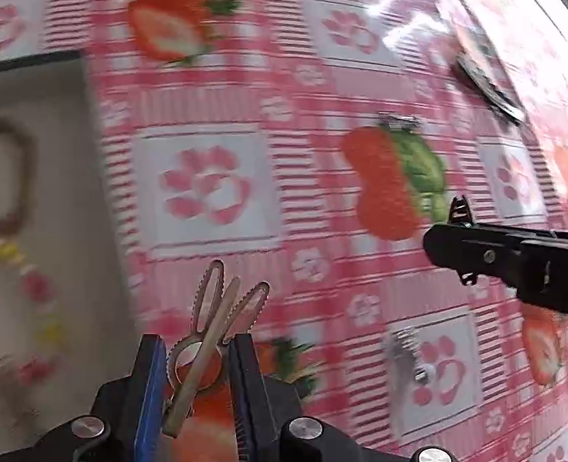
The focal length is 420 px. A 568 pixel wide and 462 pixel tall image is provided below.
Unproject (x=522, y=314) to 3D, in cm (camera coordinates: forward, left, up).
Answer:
(28.0, -18.4, -6.0)

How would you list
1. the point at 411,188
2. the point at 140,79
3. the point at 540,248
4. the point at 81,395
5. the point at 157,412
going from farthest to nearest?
the point at 411,188 > the point at 140,79 > the point at 81,395 > the point at 540,248 > the point at 157,412

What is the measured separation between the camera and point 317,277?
226 millimetres

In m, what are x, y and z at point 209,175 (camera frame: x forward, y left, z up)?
(0.221, 0.039, 0.030)

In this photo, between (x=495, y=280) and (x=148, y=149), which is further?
(x=495, y=280)

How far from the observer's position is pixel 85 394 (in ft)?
0.54

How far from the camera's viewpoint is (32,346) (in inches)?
6.26

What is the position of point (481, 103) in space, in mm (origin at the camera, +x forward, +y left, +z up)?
(328, -176, 108)

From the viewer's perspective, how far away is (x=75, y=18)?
0.22m

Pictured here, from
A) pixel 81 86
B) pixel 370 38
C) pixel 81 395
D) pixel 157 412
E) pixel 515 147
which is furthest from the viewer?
pixel 515 147

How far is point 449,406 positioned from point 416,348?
4.9 centimetres

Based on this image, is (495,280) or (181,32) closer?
(181,32)

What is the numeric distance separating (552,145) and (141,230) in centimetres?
39.1

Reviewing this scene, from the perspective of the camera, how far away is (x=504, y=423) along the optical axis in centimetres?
25.0

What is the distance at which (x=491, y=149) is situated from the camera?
31.4cm

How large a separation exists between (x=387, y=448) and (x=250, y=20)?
0.927 ft

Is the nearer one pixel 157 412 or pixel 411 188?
pixel 157 412

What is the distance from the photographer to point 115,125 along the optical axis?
21.1 centimetres

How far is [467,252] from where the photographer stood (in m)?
0.17

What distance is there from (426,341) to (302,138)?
0.14 metres

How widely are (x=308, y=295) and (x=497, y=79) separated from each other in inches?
11.57

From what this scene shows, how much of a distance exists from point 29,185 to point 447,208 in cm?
25.6

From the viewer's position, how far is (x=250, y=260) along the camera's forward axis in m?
0.21
